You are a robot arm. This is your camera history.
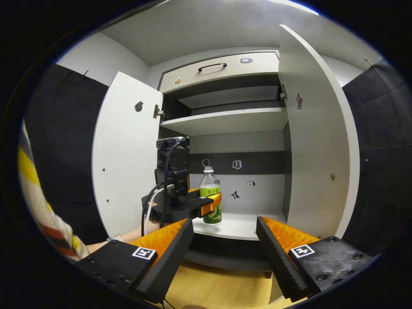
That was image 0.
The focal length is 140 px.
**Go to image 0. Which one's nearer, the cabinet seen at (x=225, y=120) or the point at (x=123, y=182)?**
the point at (x=123, y=182)

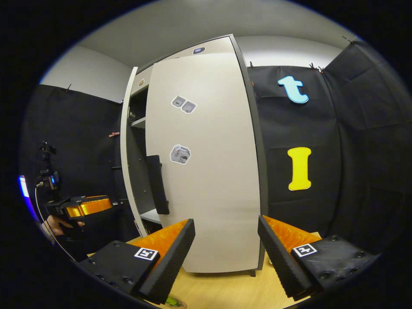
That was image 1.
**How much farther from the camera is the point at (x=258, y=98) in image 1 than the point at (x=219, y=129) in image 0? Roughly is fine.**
10 inches

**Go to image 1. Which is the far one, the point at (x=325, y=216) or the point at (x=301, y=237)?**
the point at (x=325, y=216)

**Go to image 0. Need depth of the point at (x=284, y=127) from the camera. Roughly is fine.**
20 inches

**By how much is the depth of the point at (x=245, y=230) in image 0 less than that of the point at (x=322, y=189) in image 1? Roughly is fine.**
10 inches

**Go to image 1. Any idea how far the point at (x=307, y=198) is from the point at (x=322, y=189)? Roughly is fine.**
5 inches

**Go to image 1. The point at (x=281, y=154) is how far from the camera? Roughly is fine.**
31 inches

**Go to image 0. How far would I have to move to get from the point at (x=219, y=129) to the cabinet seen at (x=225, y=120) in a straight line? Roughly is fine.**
5 inches

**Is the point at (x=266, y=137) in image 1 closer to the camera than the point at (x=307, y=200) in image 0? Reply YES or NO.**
NO

